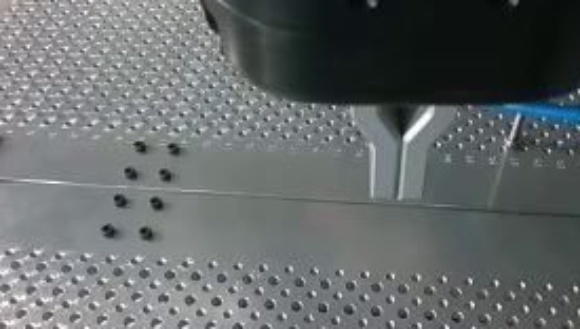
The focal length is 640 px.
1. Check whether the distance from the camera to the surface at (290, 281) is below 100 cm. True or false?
true
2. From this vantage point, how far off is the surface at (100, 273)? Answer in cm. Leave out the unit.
51.2
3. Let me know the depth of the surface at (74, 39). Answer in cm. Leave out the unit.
69.5
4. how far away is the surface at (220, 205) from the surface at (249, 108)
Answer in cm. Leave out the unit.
11.5
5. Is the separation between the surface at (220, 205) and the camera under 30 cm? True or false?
false
